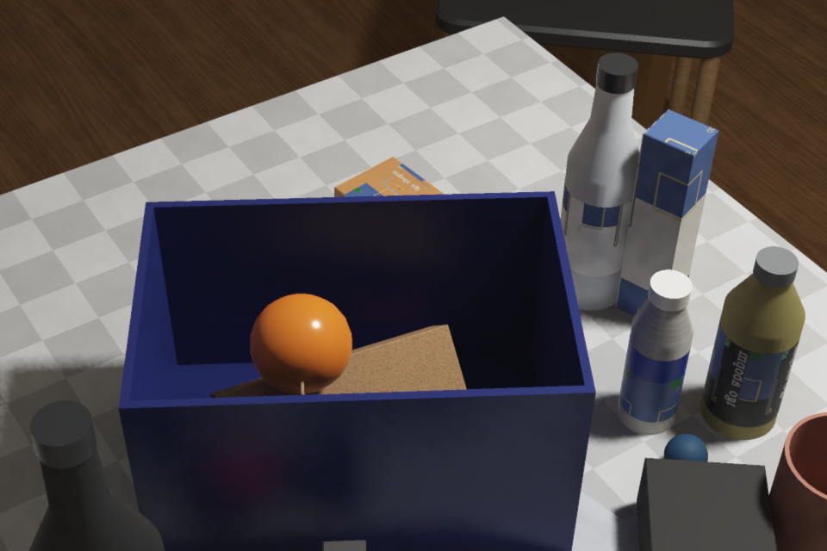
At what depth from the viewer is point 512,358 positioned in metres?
1.13

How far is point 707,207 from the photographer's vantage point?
4.187ft

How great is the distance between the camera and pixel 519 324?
43.54 inches

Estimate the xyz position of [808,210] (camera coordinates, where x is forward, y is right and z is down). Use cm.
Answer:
(242.9, 69.5, -11.4)

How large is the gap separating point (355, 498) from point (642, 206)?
1.118ft

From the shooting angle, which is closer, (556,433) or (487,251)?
(556,433)

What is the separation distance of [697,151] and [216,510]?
1.444ft

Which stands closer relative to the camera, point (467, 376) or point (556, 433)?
point (556, 433)

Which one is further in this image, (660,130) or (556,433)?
(660,130)

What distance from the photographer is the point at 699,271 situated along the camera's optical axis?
47.74 inches

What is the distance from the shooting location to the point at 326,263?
104.9cm

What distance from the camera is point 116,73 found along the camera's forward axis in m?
2.71

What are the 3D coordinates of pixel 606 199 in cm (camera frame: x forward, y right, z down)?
(109.1, 15.3, -6.0)

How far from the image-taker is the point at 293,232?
102.6 centimetres

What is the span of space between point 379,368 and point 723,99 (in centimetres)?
183.6

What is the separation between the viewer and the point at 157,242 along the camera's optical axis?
1016mm

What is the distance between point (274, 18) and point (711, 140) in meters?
1.93
